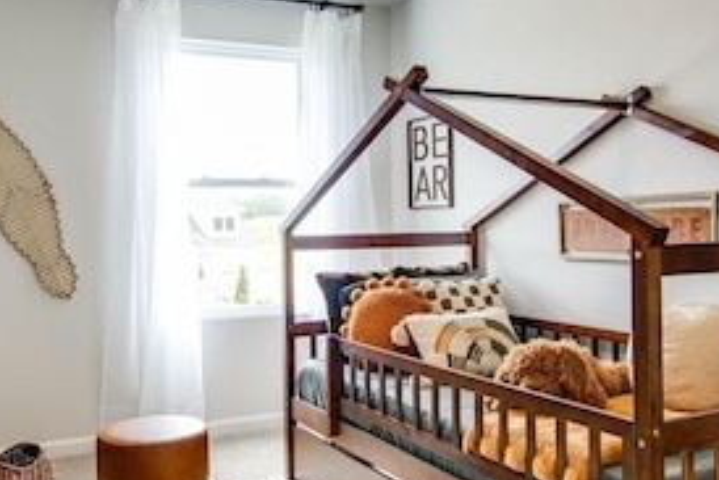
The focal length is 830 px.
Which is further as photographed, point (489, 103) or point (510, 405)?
point (489, 103)

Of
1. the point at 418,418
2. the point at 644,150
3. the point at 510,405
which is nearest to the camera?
the point at 510,405

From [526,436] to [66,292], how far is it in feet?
8.91

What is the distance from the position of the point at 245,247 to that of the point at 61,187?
1.06 m

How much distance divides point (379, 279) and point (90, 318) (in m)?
1.59

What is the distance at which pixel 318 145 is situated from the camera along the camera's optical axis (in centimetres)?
471

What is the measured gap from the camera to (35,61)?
162 inches

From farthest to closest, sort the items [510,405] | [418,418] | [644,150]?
1. [644,150]
2. [418,418]
3. [510,405]

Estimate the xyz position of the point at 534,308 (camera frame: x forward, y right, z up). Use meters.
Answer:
(3.88, 0.80, -0.31)

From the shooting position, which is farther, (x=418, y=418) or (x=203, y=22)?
(x=203, y=22)

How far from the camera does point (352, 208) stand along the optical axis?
4768 mm

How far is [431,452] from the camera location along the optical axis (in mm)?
2684

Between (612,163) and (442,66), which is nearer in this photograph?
(612,163)

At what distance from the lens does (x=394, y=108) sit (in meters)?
2.90

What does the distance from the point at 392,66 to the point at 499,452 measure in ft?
10.3

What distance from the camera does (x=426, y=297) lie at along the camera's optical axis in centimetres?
355

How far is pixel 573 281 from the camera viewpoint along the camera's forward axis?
3646 mm

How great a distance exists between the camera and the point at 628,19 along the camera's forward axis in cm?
334

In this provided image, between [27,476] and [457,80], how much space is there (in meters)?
2.84

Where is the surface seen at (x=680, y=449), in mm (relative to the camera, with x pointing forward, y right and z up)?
(1929, 727, -474)

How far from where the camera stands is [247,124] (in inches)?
185

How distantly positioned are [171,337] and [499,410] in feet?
7.71

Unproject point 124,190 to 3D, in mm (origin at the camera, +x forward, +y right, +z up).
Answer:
(4224, -1212, 259)
